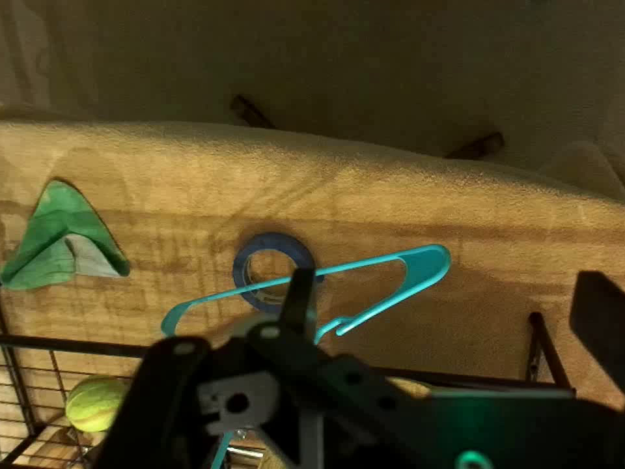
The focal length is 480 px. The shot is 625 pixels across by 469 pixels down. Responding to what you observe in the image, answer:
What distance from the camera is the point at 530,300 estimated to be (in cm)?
59.0

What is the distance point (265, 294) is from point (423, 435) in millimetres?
589

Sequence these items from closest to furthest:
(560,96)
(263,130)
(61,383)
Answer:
(263,130)
(61,383)
(560,96)

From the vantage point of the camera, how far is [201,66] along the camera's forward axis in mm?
1363

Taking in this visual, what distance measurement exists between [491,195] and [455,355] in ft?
0.759

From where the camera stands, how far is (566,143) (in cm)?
119.9

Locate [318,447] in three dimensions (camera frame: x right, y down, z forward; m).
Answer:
(0.001, 0.044, 0.099)

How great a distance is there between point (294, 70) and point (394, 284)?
871mm

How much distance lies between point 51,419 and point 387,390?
3.077 feet

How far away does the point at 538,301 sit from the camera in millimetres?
588

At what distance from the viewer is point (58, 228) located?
693 millimetres

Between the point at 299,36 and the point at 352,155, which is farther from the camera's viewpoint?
the point at 299,36

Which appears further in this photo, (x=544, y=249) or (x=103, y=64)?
(x=103, y=64)

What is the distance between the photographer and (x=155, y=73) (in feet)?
4.592

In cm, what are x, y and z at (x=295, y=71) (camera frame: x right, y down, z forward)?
(-4.3, -44.3, 130.6)

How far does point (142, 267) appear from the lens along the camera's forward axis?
2.299 feet

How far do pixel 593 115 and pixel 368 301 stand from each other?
3.002 feet

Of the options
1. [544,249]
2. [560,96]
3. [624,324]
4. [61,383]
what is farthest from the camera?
[560,96]

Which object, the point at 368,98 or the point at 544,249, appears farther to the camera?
the point at 368,98

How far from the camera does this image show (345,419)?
3.28 inches

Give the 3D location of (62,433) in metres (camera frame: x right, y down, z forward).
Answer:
(-0.416, 0.333, 0.836)

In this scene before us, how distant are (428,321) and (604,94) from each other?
2.930 feet

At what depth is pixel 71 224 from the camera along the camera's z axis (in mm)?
689
